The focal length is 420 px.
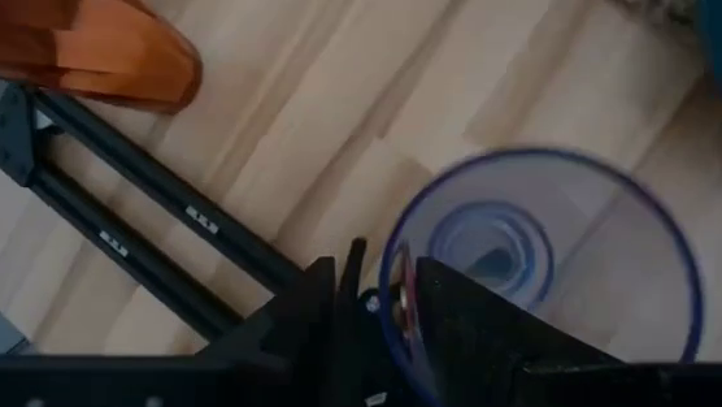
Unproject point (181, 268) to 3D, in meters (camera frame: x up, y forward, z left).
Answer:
(-0.045, 0.283, 0.124)

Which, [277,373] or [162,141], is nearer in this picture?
[277,373]

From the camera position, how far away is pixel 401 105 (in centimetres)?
27.1

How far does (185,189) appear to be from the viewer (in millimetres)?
282

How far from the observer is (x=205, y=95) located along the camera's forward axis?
0.971 ft

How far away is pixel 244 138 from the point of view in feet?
0.950

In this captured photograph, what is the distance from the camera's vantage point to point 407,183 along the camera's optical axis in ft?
0.882

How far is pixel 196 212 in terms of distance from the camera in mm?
277

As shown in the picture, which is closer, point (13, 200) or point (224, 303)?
point (224, 303)

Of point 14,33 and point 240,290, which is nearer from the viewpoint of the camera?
point 14,33

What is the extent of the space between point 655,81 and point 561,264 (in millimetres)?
117

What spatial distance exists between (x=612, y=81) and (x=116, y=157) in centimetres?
32.5

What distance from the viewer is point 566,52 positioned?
25.4cm

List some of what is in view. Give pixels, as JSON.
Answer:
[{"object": "clear blue-rimmed glass", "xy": [548, 268]}]

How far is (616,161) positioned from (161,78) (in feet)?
0.932

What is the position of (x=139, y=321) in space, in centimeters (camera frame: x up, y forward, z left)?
(-8.2, 28.2, 15.3)

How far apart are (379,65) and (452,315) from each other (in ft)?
0.731

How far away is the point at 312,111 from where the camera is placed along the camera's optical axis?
282 mm
